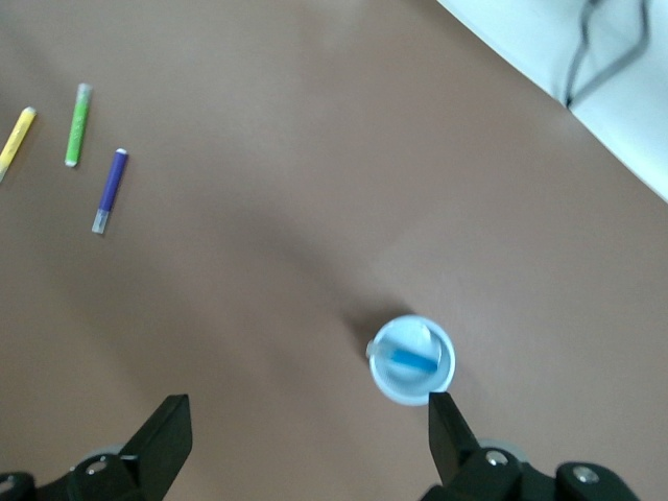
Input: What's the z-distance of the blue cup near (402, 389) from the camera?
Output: ~459mm
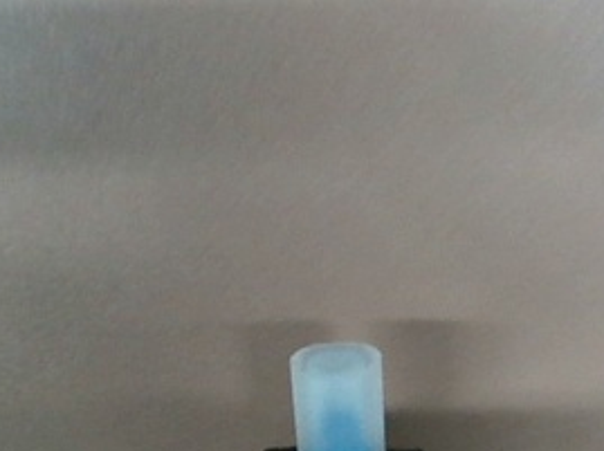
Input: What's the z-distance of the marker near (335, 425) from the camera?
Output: ~136mm
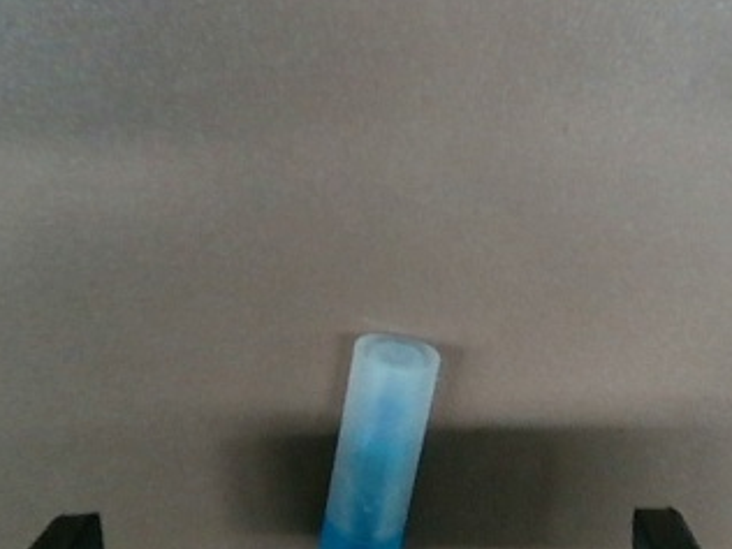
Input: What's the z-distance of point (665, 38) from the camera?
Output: ~137mm
